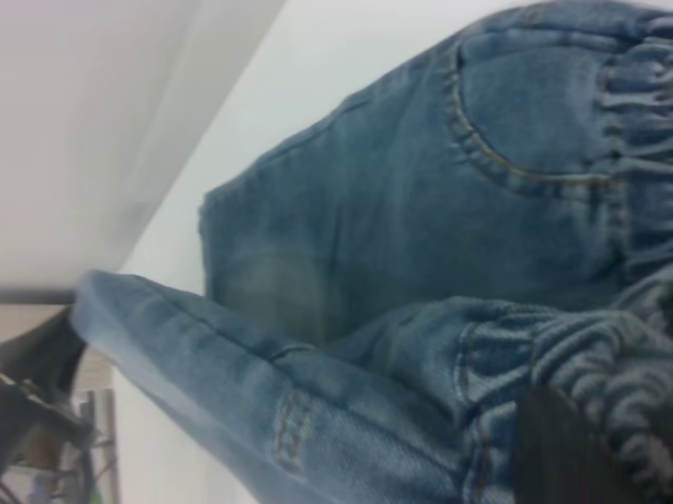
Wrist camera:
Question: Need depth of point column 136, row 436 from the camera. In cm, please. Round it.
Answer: About 78 cm.

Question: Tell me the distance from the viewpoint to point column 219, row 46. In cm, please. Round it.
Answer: Depth: 56 cm.

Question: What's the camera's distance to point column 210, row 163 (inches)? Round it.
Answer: I'd estimate 22 in.

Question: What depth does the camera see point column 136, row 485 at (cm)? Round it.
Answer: Estimated at 78 cm.

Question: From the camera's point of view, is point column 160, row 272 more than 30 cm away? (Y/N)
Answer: Y.

